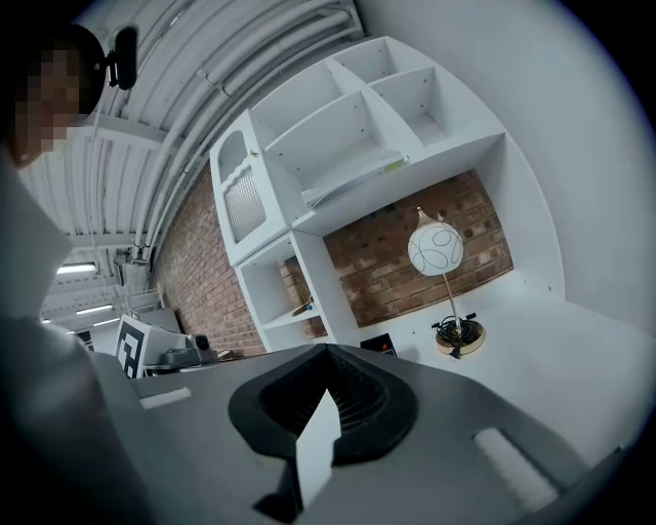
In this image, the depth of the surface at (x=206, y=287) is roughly 119.4 centimeters.
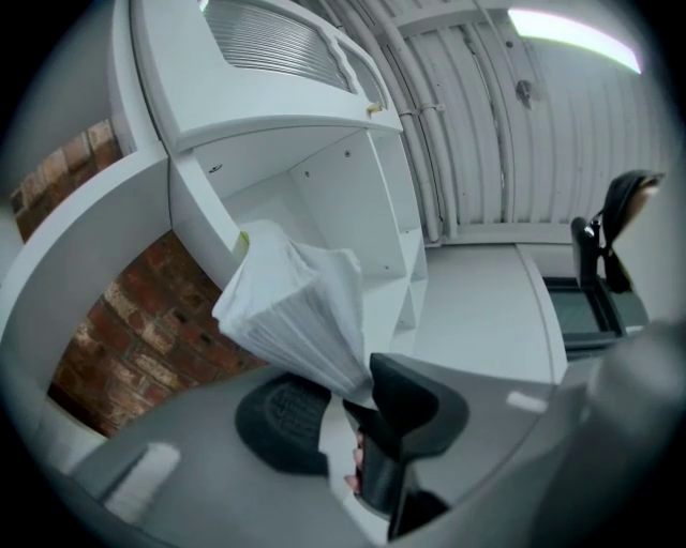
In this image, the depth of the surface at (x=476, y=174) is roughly 104.6 centimeters.
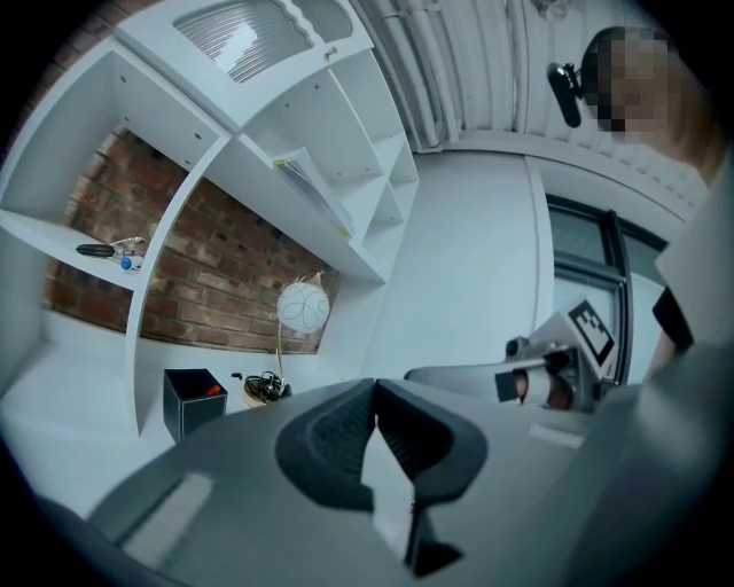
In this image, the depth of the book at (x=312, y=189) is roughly 29.1 centimeters.
